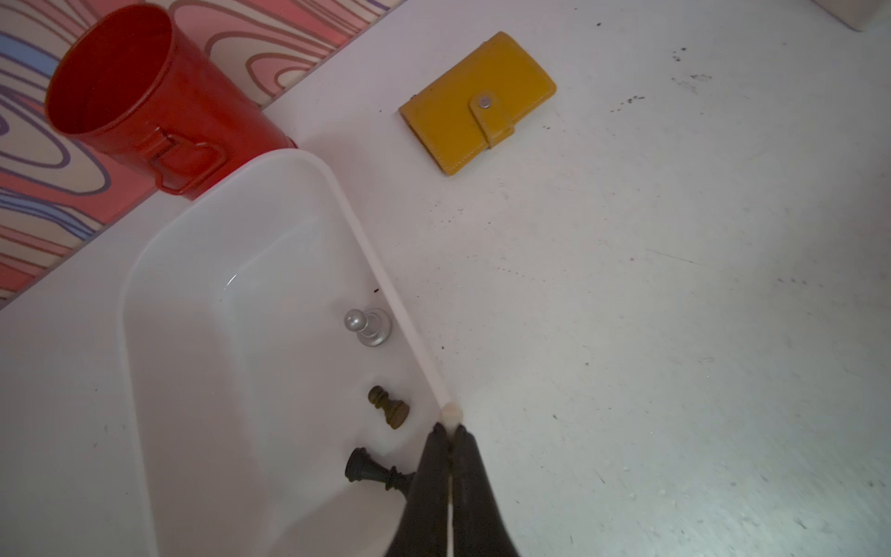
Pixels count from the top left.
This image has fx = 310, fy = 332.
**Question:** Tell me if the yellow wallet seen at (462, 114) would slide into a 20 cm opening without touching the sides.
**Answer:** Yes

